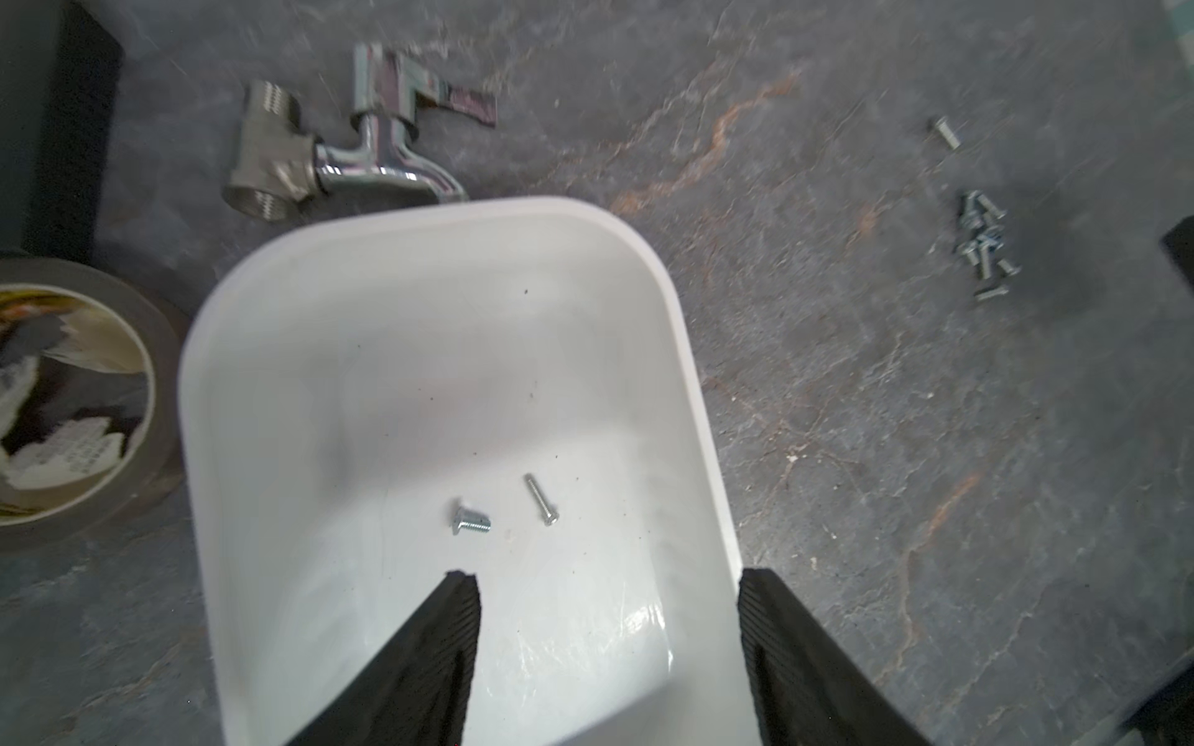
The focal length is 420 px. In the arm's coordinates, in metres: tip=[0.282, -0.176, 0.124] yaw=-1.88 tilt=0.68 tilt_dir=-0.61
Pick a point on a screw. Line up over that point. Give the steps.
Screw: at (532, 485)
Going straight down, the gripper lands at: (550, 515)
Error right in the picture ≈ -0.008 m
Error up in the picture ≈ 0.013 m
Picture right, in the arm's axes = (cos(yaw), sin(yaw)) = (cos(-1.88), sin(-1.88)) = (-0.304, -0.953)
Picture up, in the arm's axes = (-sin(yaw), cos(yaw)) = (0.953, -0.304)
Move = error right × picture right + error up × picture up = -0.008 × (-0.304, -0.953) + 0.013 × (0.953, -0.304) = (0.015, 0.004) m
Goal = tip + move = (0.282, -0.176) + (0.015, 0.004) = (0.297, -0.172) m
Distance to move = √(0.015² + 0.004²) = 0.016 m
Lined up already (within 0.02 m)? 0.016 < 0.02, so yes
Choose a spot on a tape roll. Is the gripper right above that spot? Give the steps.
Tape roll: at (147, 472)
Going straight down, the gripper lands at: (550, 515)
Error right in the picture ≈ -0.154 m
Error up in the picture ≈ 0.021 m
Picture right, in the arm's axes = (cos(yaw), sin(yaw)) = (cos(-1.88), sin(-1.88)) = (-0.304, -0.953)
Picture up, in the arm's axes = (-sin(yaw), cos(yaw)) = (0.953, -0.304)
Move = error right × picture right + error up × picture up = -0.154 × (-0.304, -0.953) + 0.021 × (0.953, -0.304) = (0.067, 0.140) m
Goal = tip + move = (0.282, -0.176) + (0.067, 0.140) = (0.349, -0.036) m
Distance to move = √(0.067² + 0.140²) = 0.155 m
Lined up (within 0.02 m)? 0.155 ≥ 0.02, so no
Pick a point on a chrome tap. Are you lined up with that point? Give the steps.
Chrome tap: at (288, 169)
Going straight down, the gripper lands at: (550, 515)
Error right in the picture ≈ -0.116 m
Error up in the picture ≈ 0.139 m
Picture right, in the arm's axes = (cos(yaw), sin(yaw)) = (cos(-1.88), sin(-1.88)) = (-0.304, -0.953)
Picture up, in the arm's axes = (-sin(yaw), cos(yaw)) = (0.953, -0.304)
Move = error right × picture right + error up × picture up = -0.116 × (-0.304, -0.953) + 0.139 × (0.953, -0.304) = (0.168, 0.068) m
Goal = tip + move = (0.282, -0.176) + (0.168, 0.068) = (0.450, -0.108) m
Distance to move = √(0.168² + 0.068²) = 0.181 m
Lined up (within 0.02 m)? 0.181 ≥ 0.02, so no
